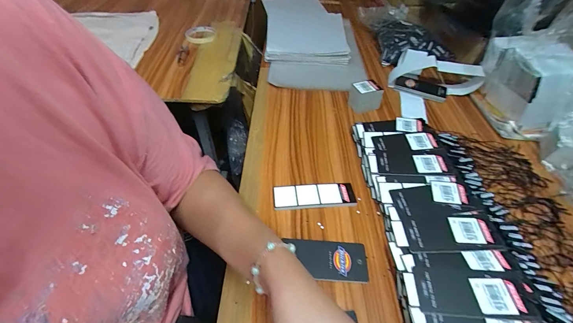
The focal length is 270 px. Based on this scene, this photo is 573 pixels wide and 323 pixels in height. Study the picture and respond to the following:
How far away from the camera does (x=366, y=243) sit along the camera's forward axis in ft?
1.165

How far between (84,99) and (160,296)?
0.596 ft

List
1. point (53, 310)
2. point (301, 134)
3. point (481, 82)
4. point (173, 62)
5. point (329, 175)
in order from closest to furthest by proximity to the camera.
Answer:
point (53, 310) < point (329, 175) < point (301, 134) < point (481, 82) < point (173, 62)

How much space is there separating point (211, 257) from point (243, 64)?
2.173 ft

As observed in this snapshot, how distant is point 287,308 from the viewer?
0.199m

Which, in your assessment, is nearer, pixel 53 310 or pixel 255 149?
pixel 53 310

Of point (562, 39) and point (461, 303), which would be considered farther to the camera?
point (562, 39)

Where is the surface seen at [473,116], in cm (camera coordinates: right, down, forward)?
(39.1, -9.4, 56.4)

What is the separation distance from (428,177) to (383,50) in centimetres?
45.6

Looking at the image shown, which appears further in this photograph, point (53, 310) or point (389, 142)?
point (389, 142)

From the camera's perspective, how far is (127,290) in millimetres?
211

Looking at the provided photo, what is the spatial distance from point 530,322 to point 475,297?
0.150ft

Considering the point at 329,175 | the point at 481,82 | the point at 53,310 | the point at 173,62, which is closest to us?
the point at 53,310

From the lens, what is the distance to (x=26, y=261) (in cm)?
15.7

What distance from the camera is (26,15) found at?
0.487 ft

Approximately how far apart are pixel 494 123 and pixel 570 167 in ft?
0.432

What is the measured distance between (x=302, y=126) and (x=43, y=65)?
1.292 feet

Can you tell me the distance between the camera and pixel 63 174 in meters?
0.175

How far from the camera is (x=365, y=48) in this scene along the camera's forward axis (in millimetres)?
767

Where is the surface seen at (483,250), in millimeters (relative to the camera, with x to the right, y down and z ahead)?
(230, 104, 315)

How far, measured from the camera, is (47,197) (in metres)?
0.166

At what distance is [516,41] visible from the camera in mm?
502

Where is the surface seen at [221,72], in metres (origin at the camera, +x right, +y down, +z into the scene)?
(-0.154, -0.210, 0.638)
